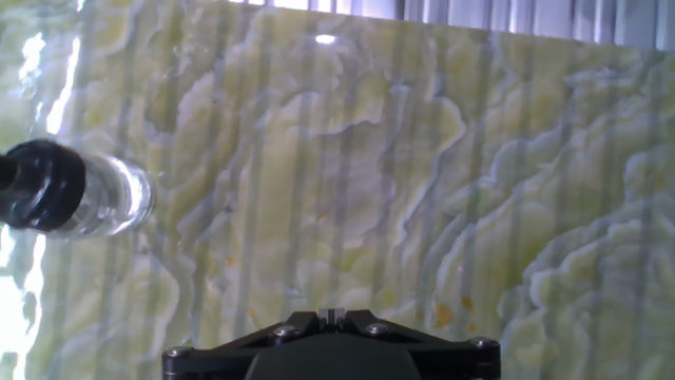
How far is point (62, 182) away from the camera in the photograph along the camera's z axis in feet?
1.012

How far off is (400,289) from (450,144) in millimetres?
139

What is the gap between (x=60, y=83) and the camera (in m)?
0.424

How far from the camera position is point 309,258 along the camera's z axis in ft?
1.403

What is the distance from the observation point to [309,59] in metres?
0.430

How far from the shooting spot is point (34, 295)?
42.2 centimetres

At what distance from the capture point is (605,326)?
43.2cm

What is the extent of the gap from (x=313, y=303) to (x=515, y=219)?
0.197m

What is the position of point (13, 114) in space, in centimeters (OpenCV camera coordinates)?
(-29.0, -6.3, 42.3)

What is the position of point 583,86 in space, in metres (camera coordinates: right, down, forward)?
(0.221, -0.091, 0.435)

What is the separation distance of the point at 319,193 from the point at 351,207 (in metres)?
0.032

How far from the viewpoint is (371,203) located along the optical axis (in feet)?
1.408

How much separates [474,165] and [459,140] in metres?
0.026

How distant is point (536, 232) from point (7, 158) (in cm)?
41.0

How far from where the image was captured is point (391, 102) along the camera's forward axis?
1.413 feet

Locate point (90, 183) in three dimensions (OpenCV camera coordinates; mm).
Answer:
(-170, -2, 326)

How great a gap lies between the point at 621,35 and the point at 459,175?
198 mm

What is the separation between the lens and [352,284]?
16.85 inches
